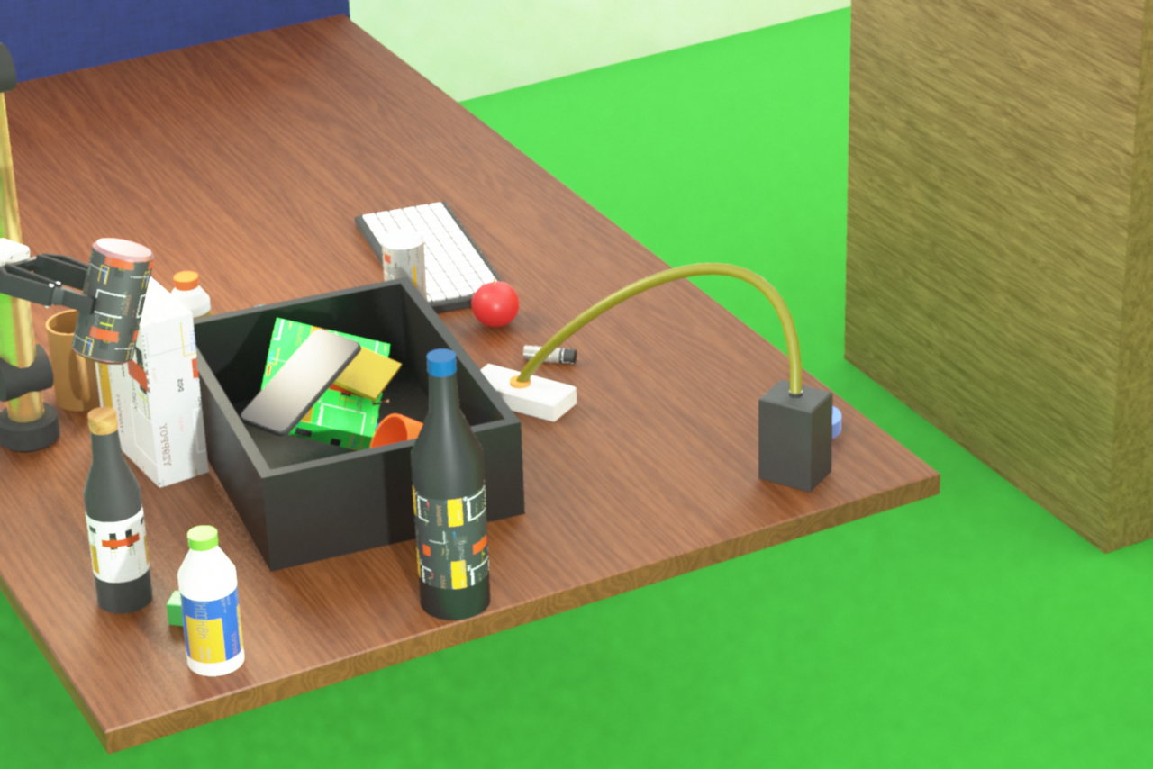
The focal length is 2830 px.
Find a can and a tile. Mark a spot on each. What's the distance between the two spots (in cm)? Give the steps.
Can: pixel (115, 301), depth ~ 298.0 cm
Tile: pixel (367, 374), depth ~ 331.9 cm
Gap in the image plane ~ 25.2 cm
Depth gap = 331.9 - 298.0 = 33.9 cm
Total distance = sqrt(gap in the image plane**2 + depth gap**2) = sqrt(25.2**2 + 33.9**2) = 42.2 cm
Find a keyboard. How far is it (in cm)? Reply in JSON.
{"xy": [444, 252], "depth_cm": 378.1}
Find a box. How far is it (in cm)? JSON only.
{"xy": [159, 393], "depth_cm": 323.9}
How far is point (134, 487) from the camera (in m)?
3.008
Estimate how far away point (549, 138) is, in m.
5.890
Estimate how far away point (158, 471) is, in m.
3.280
